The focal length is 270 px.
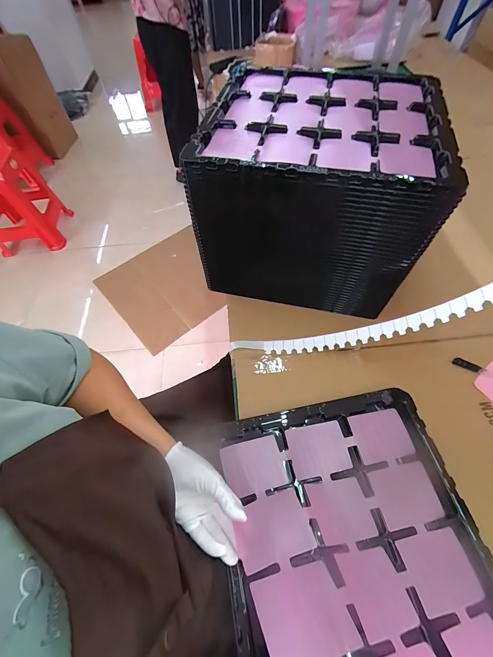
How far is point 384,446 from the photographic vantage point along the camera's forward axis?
1.389 feet

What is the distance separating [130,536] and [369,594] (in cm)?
27.4

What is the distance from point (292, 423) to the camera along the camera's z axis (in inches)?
17.54

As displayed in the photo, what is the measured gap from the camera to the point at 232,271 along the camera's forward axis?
22.46 inches

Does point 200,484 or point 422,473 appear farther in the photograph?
point 422,473

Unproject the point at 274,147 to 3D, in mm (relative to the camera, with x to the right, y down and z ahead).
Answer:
(42, -277, 411)

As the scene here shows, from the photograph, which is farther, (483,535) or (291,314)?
(291,314)

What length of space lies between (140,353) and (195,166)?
1172mm

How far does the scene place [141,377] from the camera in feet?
4.382

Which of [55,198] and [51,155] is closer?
[55,198]

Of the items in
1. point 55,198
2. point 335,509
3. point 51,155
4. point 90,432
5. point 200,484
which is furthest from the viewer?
point 51,155

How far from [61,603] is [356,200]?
0.508 metres

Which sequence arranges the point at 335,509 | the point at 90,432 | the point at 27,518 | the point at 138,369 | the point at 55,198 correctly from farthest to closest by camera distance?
the point at 55,198
the point at 138,369
the point at 335,509
the point at 90,432
the point at 27,518

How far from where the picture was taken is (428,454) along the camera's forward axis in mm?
412

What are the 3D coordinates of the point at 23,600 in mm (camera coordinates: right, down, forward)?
(-147, 179, 177)

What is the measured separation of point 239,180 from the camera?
0.391 meters

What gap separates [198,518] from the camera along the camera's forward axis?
1.130 ft

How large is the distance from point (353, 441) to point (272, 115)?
54.1 centimetres

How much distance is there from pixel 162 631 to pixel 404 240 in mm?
532

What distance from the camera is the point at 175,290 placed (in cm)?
158.7

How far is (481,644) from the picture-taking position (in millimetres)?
296

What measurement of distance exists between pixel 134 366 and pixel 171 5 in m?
1.504

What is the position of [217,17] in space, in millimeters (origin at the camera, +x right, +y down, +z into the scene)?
(-147, -1600, 1382)
